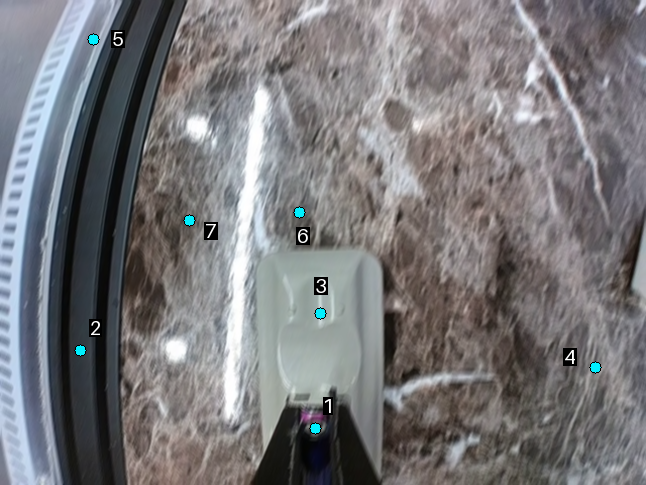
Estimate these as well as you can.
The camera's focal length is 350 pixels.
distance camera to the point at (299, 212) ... 0.149 metres.
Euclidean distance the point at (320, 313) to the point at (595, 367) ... 0.141 metres.
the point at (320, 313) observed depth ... 0.122 metres.
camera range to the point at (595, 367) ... 0.124 metres.
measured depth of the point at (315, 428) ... 0.086 metres.
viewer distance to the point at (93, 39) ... 0.176 metres.
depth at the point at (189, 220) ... 0.155 metres.
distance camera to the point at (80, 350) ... 0.155 metres.
